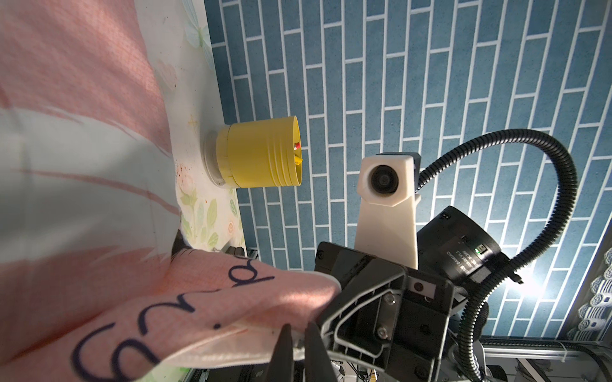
### the depth at the yellow cup in cm? A rough figure will do.
34cm

### What is the length of the yellow cup at its widest or tallest, whichever is longer in cm? A rough figure will do.
16cm

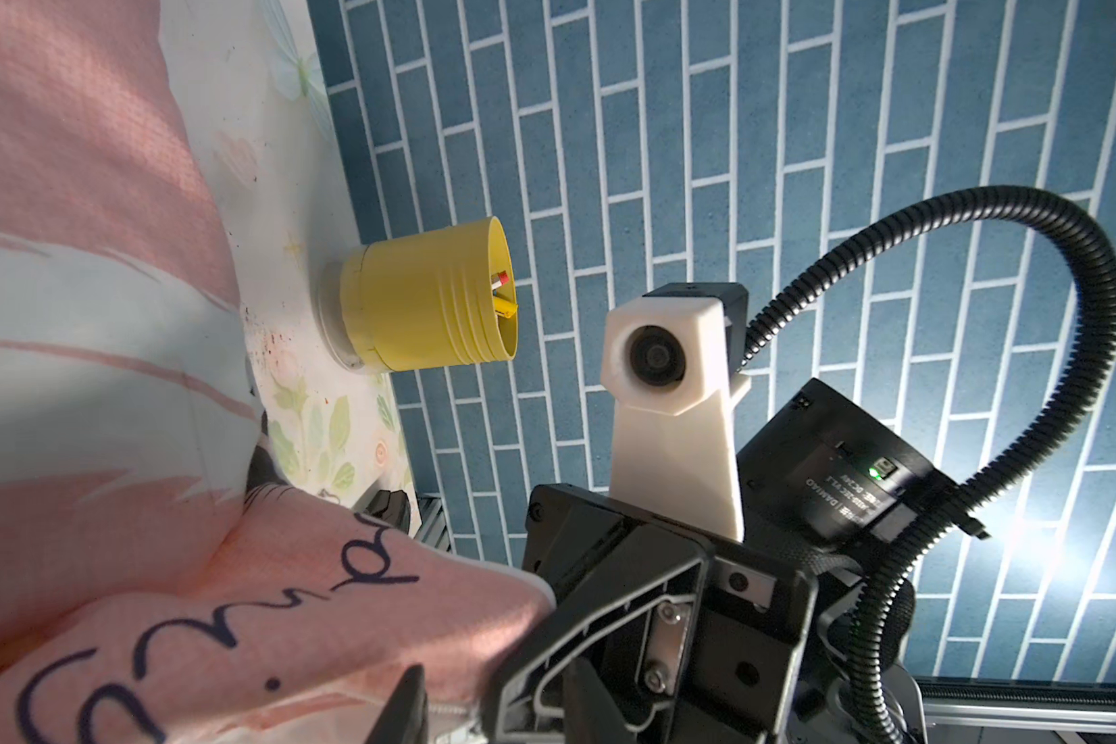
### the depth at the yellow cup in cm? A rough figure will do.
37cm

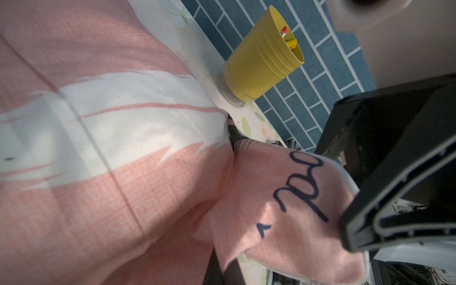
### the depth at the yellow cup in cm? A rough figure will do.
30cm

